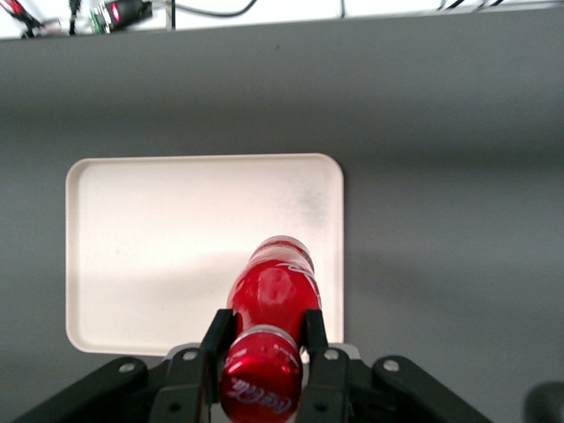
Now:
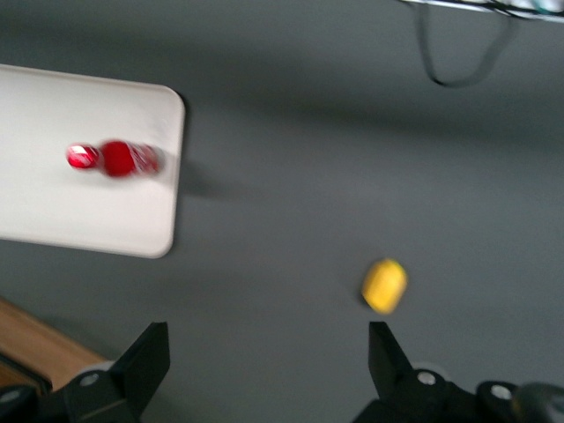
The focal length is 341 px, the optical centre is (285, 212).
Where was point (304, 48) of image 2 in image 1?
[479, 82]
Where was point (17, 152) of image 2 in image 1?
[149, 252]
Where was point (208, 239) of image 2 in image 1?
[387, 333]
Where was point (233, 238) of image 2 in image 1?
[420, 328]
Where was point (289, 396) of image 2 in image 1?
out of view
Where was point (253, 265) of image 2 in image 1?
[449, 362]
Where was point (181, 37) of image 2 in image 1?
[328, 93]
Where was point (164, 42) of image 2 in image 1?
[308, 102]
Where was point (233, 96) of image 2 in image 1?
[399, 152]
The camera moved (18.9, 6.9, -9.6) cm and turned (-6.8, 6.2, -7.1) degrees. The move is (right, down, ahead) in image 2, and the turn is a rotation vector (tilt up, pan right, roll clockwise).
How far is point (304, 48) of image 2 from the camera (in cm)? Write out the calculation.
Same point in image 1: (479, 82)
Lens distortion: small
Without the rotation = (479, 82) rotated by (6.8, -6.2, 7.1) degrees = (457, 66)
Disparity in x = 457 - 304 = 153 px
Pixels from centre = 457 - 285 = 172 px
Depth = (focal length * move right - pixels from centre * move ahead) / disparity = (341 * 18.9 - 172 * (-9.6)) / 153 = (6444.9 - (-1651.2)) / 153 = 8096.1 / 153 = 52.9 cm
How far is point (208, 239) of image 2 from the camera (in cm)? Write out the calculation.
Same point in image 1: (387, 333)
Lens distortion: small
Without the rotation = (387, 333) rotated by (6.8, -6.2, 7.1) degrees = (333, 296)
Disparity in x = 333 - 208 = 125 px
Pixels from centre = 333 - 285 = 48 px
Depth = (focal length * move right - pixels from centre * move ahead) / disparity = (341 * 18.9 - 48 * (-9.6)) / 125 = (6444.9 - (-460.8)) / 125 = 6905.7 / 125 = 55.2 cm
